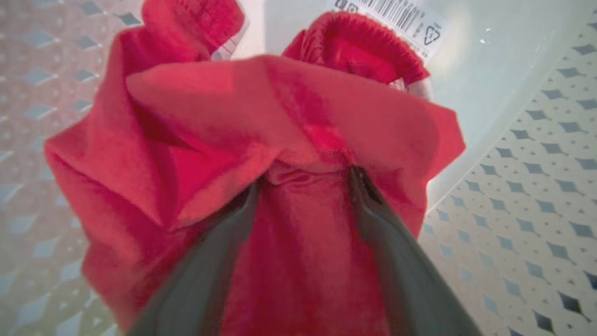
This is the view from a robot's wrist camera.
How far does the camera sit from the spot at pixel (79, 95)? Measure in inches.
Estimated at 3.6 inches.
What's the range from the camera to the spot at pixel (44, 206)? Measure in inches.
3.3 inches from the camera.
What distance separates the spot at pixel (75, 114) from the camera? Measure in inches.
It's roughly 3.7 inches from the lens.
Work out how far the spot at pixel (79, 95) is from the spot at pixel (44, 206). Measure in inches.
The distance is about 1.8 inches.
